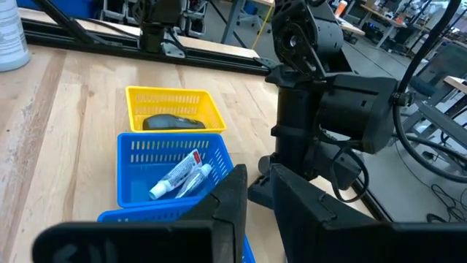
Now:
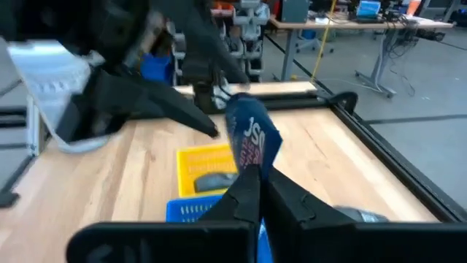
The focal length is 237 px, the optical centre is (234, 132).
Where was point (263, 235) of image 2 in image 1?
[210, 175]
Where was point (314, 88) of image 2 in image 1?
[259, 57]
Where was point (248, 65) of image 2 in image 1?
[189, 24]
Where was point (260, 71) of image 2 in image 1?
[200, 34]
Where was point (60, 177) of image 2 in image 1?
out of view
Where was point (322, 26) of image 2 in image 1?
[267, 3]
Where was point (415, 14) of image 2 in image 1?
[340, 16]
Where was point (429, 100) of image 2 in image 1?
hidden
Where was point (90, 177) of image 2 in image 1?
[4, 102]
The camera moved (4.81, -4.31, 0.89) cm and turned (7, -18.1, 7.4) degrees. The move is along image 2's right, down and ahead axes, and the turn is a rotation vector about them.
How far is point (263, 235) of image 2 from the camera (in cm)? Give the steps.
Match in image 1: (210, 175)
Lens distortion: small
Corrected for the turn = (210, 175) rotated by (-7, 18.1, -7.4) degrees = (294, 205)
Disparity in x = 294 − 263 = 31 px
Pixels from centre = 294 − 234 = 60 px
Depth = (focal length × move right − pixels from centre × move ahead) / disparity = (237 × 4.81 − 60 × 0.89) / 31 = (1139.97 − 53.4) / 31 = 1086.57 / 31 = 35.1 cm
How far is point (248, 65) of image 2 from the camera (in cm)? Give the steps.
Match in image 1: (189, 24)
Lens distortion: small
Corrected for the turn = (189, 24) rotated by (-7, 18.1, -7.4) degrees = (254, 60)
Disparity in x = 254 − 248 = 6 px, too small to triangulate
Depth by eye ≈ 226.5 cm
